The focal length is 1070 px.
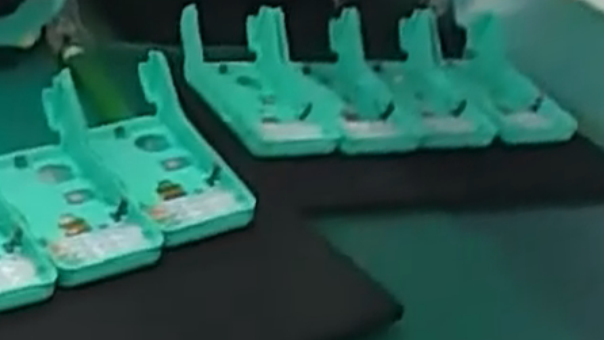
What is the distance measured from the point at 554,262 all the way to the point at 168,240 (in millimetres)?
343

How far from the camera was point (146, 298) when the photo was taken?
0.62 m

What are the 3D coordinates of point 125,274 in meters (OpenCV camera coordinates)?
(-0.108, 0.064, 0.645)

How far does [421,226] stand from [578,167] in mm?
188

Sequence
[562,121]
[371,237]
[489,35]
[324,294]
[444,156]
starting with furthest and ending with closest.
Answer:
[489,35], [562,121], [444,156], [371,237], [324,294]

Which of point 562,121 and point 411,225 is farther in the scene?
point 562,121

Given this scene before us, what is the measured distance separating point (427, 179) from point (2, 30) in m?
0.39

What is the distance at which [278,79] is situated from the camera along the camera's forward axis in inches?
37.30

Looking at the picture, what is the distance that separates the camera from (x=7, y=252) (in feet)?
2.12

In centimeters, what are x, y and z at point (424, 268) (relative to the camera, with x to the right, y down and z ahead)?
(9.5, 7.7, 83.7)

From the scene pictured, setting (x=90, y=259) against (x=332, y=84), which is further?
(x=332, y=84)

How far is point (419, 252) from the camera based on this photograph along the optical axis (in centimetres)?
83.1

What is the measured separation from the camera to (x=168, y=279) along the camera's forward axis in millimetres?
638

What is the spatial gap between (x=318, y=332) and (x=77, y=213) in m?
0.20

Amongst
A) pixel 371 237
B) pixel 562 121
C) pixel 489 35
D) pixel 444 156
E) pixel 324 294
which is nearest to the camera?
pixel 324 294

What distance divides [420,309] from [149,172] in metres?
0.24

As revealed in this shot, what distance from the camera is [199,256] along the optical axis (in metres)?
0.68

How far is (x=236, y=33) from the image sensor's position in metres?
1.07

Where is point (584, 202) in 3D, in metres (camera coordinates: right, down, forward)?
(0.230, 0.027, 0.895)

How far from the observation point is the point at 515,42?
1431mm

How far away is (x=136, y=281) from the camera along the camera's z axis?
2.095 feet

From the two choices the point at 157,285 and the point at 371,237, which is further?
the point at 371,237

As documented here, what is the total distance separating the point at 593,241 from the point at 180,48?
1.287 feet
